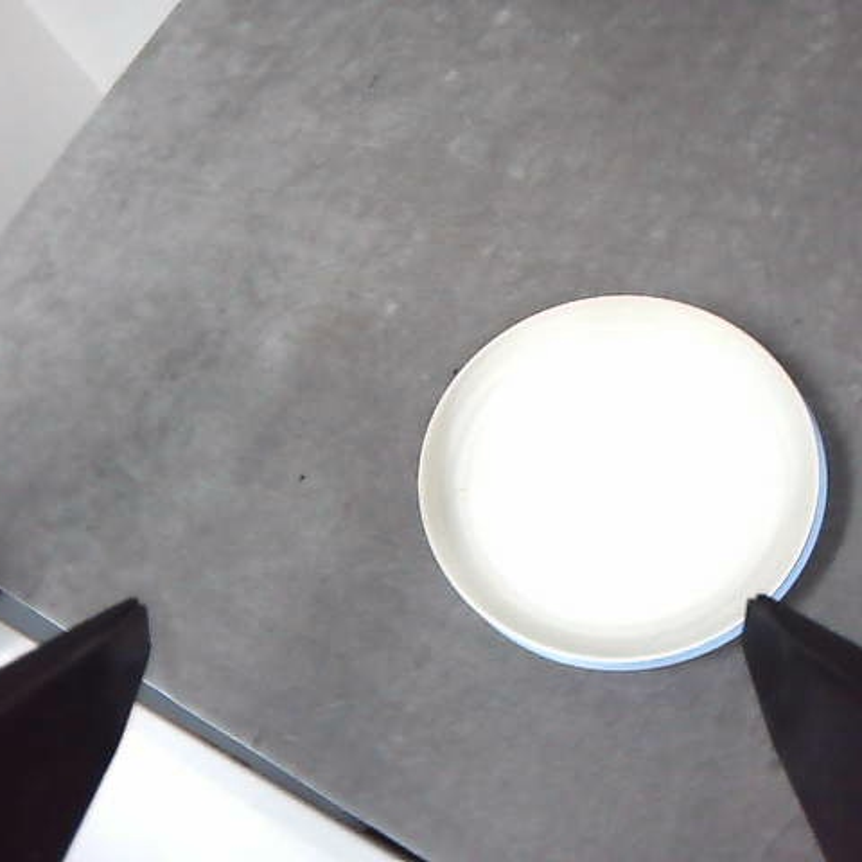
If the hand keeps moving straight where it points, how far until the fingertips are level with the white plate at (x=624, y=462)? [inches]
Approximately 11.9 inches.
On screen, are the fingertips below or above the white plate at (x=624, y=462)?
The fingertips appear below the white plate at (x=624, y=462) in the image.
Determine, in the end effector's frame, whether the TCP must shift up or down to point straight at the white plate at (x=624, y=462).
Move down.
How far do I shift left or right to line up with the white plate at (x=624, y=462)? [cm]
Estimate: 9.7 centimetres right.
